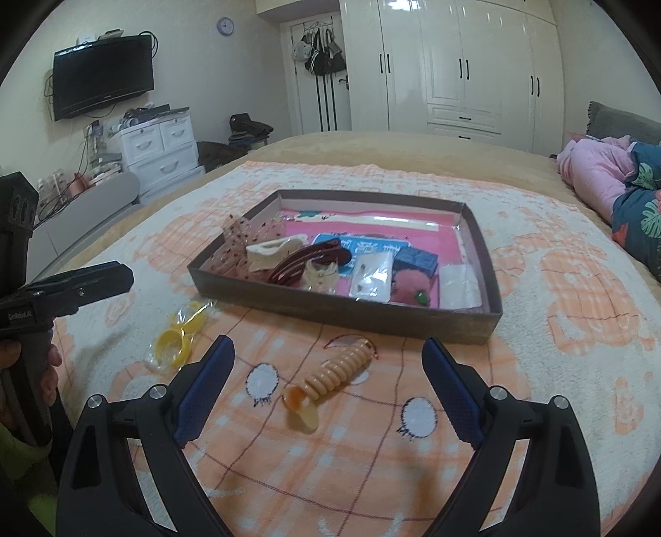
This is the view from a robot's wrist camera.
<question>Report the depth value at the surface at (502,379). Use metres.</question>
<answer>0.149 metres</answer>
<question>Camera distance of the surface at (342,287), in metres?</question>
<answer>0.253 metres</answer>
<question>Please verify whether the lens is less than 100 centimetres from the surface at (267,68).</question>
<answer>nope</answer>
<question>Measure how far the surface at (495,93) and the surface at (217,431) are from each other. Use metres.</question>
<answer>2.919 metres</answer>
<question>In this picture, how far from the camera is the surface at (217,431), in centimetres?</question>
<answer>13.6 centimetres</answer>
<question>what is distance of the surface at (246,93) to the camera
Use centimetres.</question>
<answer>211.9 centimetres</answer>
